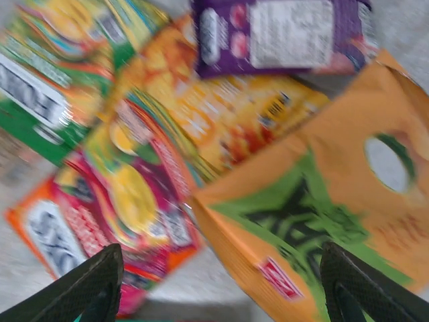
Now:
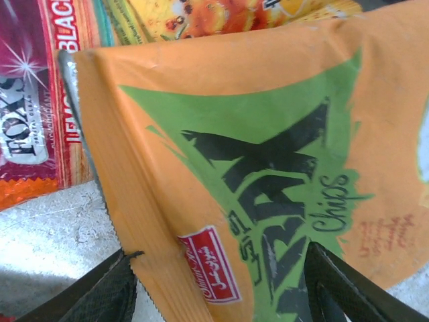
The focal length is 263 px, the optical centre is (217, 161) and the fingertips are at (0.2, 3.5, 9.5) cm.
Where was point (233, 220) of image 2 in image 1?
[282, 250]
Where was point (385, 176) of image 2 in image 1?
[364, 198]
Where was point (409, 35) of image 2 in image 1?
[335, 125]
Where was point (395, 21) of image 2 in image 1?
[324, 121]
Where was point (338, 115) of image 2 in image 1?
[313, 180]
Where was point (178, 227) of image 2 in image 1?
[254, 263]
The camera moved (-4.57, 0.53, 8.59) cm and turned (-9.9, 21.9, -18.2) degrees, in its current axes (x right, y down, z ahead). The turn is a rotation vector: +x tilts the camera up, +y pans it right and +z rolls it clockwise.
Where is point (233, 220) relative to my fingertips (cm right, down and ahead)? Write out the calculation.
Same point in image 1: (282, 250)
Lens distortion: small
Corrected for the turn = (282, 250) rotated by (9.9, -21.9, 18.2) degrees = (158, 201)
Parallax in x = 158 - 233 = -75 px
Pixels from centre = 158 - 217 = -59 px
Depth = (focal length * move right - pixels from centre * move ahead) / parallax = (263 * (-4.57) - (-59) * 8.59) / (-75) = (-1201.91 - (-506.81)) / (-75) = -695.1 / (-75) = 9.3 cm
Right of the camera = (x - centre x) * depth / focal length = (233 - 217) * 9.3 / 263 = 0.6 cm
Down from the camera = (y - centre y) * depth / focal length = (220 - 161) * 9.3 / 263 = 2.1 cm
Offset = (right, down, depth) - fingertips = (0.6, 2.1, 9.3) - (0.2, 3.5, 9.5) = (0.4, -1.4, -0.2) cm
If I closed now, would that point be between the fingertips? maybe
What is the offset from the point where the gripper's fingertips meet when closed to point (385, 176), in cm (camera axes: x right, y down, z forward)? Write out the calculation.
Same point in image 1: (364, 198)
Lens distortion: small
Corrected for the turn = (364, 198) rotated by (9.9, -21.9, 18.2) degrees = (241, 174)
Parallax in x = 241 - 385 = -144 px
Pixels from centre = 241 - 217 = 24 px
Depth = (focal length * move right - pixels from centre * move ahead) / parallax = (263 * (-4.57) - 24 * 8.59) / (-144) = (-1201.91 - 206.16) / (-144) = -1408.07 / (-144) = 9.8 cm
Right of the camera ~ 6.4 cm
Down from the camera ~ 0.6 cm
Offset = (right, down, depth) - fingertips = (6.4, 0.6, 9.8) - (0.2, 3.5, 9.5) = (6.2, -2.9, 0.3) cm
If I closed now, would that point be between the fingertips? no
